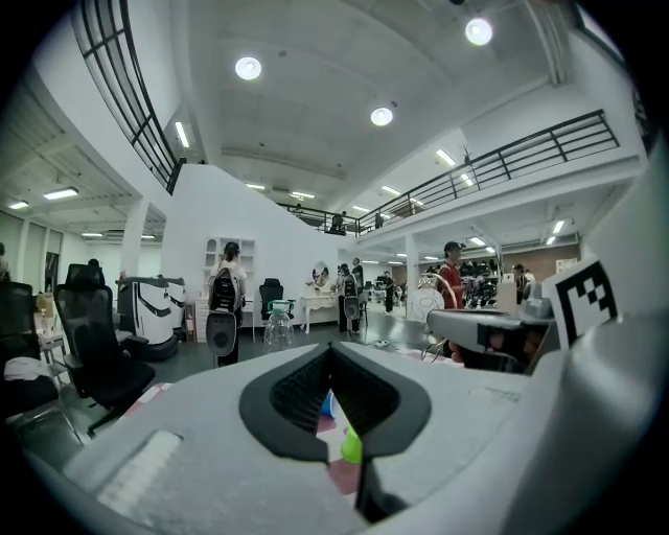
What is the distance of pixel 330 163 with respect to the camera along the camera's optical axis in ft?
19.285

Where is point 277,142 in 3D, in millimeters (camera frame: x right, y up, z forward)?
(-1840, 4366, 4666)

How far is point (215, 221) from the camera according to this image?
2738 millimetres

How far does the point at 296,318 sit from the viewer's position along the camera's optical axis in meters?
3.360

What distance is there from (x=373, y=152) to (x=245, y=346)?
6.726m

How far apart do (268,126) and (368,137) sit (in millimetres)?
3299

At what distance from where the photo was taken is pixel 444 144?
3763mm

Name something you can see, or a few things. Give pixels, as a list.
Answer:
- green cup (350, 448)

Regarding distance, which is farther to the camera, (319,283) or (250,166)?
(250,166)

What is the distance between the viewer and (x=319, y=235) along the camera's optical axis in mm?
3863

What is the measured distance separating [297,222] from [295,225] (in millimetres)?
99

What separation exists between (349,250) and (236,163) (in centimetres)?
594.8

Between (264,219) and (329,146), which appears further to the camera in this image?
(329,146)

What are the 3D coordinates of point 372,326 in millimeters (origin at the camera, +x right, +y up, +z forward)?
(1049, -1498, 3623)

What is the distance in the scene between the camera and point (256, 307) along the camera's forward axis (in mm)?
2929

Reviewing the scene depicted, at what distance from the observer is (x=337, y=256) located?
160.63 inches

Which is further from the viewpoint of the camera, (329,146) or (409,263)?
(329,146)

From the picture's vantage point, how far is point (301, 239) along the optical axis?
361.7 centimetres
